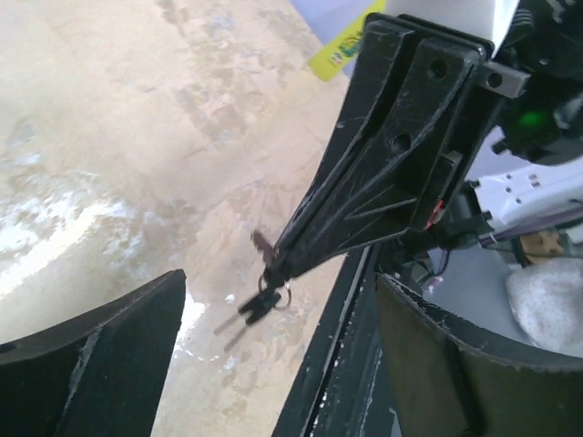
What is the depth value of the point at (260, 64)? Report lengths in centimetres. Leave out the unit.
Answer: 51.6
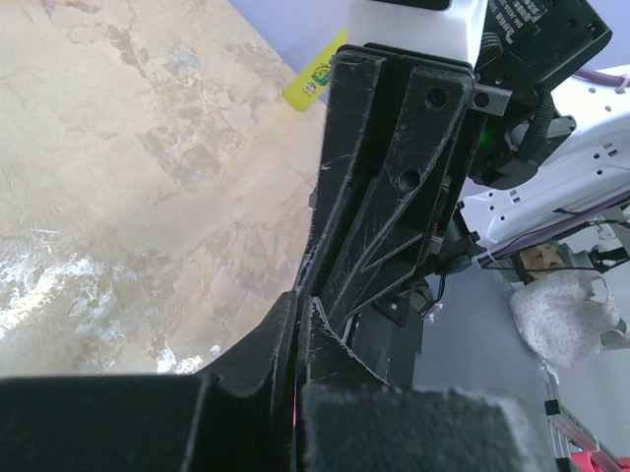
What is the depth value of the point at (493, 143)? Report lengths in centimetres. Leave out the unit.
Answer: 26.3
